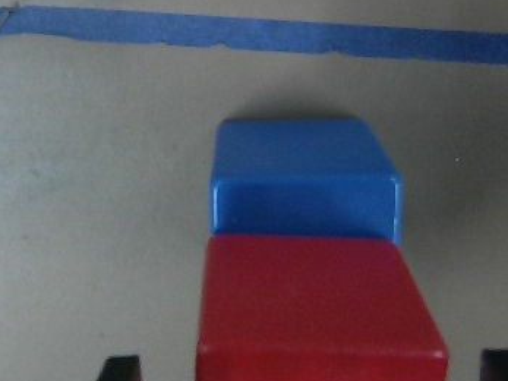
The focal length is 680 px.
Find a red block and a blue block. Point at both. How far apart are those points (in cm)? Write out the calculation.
Red block: pixel (321, 352), depth ≈ 13.3 cm
Blue block: pixel (289, 178), depth ≈ 17.3 cm
Gap in the image plane ≈ 3.2 cm
Depth gap = 17.3 - 13.3 = 4.0 cm
Straight-line distance = √(gap in the image plane² + depth gap²) = √(3.2² + 4.0²) = 5.1 cm
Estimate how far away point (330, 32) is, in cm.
20.7
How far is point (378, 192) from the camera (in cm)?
17.4
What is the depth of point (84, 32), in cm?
20.6
